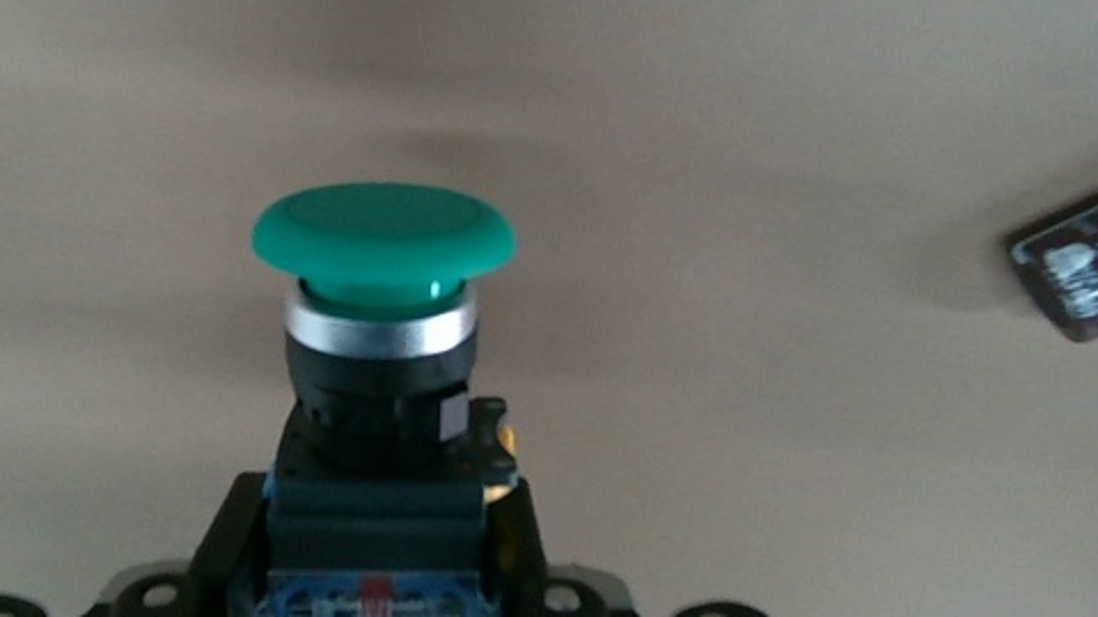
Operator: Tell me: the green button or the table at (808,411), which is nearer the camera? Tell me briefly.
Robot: That would be the green button.
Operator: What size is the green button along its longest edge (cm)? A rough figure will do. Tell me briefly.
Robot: About 4 cm, I think.
